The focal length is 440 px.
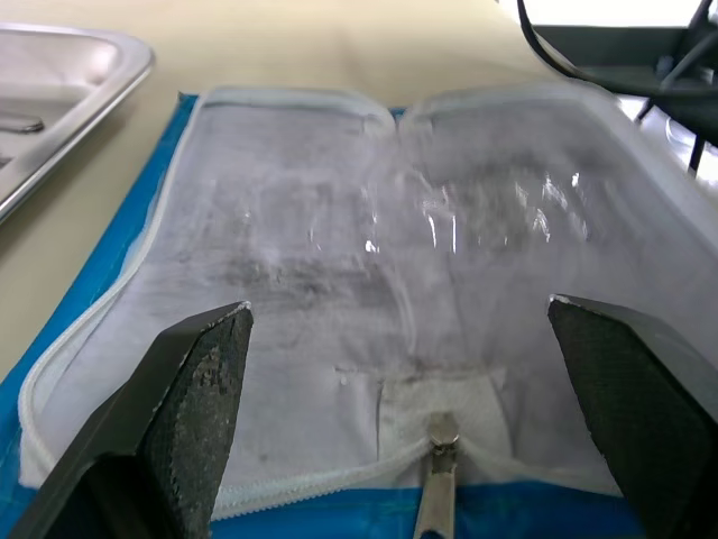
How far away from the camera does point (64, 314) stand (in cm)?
11.2

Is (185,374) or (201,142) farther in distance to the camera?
(201,142)

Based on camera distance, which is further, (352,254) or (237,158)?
(237,158)

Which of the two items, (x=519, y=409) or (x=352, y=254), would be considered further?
(x=352, y=254)

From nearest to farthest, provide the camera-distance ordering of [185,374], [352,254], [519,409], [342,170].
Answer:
[185,374], [519,409], [352,254], [342,170]

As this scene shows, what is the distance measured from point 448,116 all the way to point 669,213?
0.090m

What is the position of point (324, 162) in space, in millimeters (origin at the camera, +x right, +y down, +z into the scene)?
(-13, -39, 161)

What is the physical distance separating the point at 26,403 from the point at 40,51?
0.729 ft

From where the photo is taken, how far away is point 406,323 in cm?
11.0

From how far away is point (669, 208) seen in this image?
142 mm

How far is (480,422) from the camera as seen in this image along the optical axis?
9.1 centimetres

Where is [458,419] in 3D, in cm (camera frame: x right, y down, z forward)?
(2.1, 3.1, 9.2)

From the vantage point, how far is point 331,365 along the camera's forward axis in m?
0.102

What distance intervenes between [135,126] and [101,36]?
0.300 ft

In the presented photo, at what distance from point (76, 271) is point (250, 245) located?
0.049m

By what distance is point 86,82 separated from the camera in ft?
0.705

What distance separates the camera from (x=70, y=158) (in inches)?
6.52

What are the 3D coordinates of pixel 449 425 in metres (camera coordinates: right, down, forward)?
(0.018, 0.032, 0.091)

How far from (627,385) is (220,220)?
0.114m

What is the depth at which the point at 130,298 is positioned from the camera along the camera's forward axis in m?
0.113

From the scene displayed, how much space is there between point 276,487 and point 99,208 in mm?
112

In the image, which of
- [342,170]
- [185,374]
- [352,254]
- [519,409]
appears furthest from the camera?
[342,170]

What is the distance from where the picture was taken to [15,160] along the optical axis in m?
0.154
